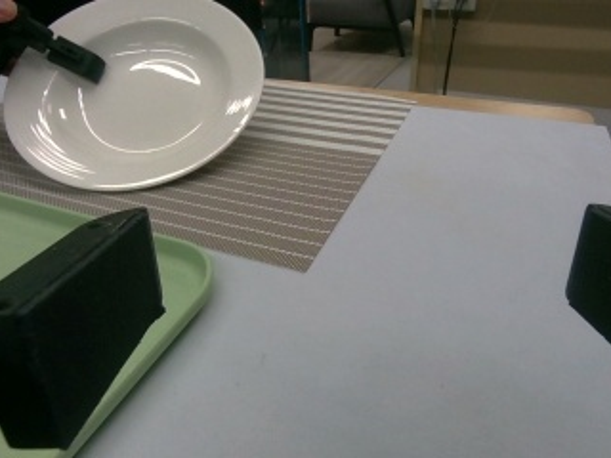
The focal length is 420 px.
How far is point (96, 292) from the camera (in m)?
0.070
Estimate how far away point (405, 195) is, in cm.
29.8
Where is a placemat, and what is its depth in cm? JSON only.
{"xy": [312, 180], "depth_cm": 31.9}
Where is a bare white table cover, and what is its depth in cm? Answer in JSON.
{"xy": [463, 287], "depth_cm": 22.3}
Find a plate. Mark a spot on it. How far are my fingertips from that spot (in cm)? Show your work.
Where the fingertips would meet: pixel (366, 253), depth: about 11.2 cm
Plate: pixel (138, 94), depth: about 35.9 cm
Ahead = object depth - fingertip depth = 35.9 - 11.2 = 24.7 cm
Right of the fingertips: about -17.8 cm
Down from the fingertips: about -12.4 cm
Distance = sqrt(ahead^2 + right^2 + down^2) = sqrt(24.7^2 + (-17.8)^2 + (-12.4)^2) = 32.9 cm
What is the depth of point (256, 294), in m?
0.223
